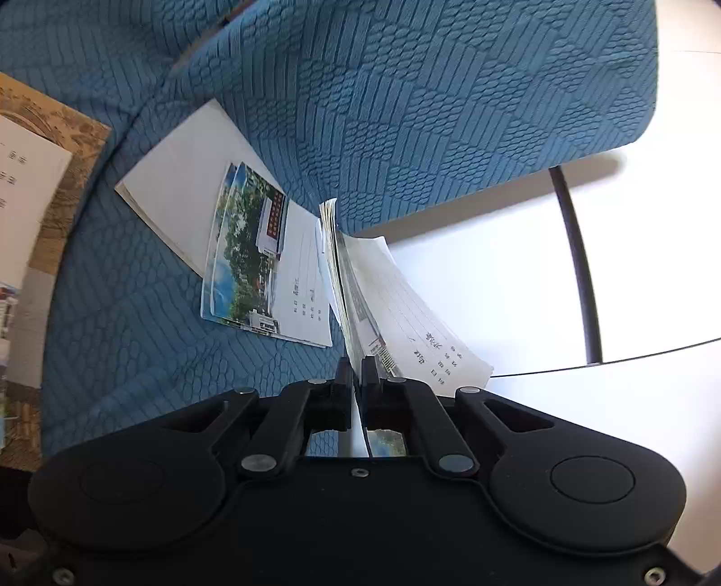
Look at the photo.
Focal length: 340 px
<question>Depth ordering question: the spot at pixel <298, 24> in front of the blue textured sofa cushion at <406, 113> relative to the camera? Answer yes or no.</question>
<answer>yes</answer>
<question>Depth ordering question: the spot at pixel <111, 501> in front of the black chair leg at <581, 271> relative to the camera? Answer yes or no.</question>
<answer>yes</answer>
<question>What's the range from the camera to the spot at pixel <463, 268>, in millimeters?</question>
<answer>536</answer>
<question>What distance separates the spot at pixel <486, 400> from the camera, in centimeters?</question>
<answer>8.9</answer>
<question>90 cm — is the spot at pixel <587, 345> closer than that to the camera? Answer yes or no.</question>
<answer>yes</answer>
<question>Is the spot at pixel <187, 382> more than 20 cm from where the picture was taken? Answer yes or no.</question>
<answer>yes</answer>
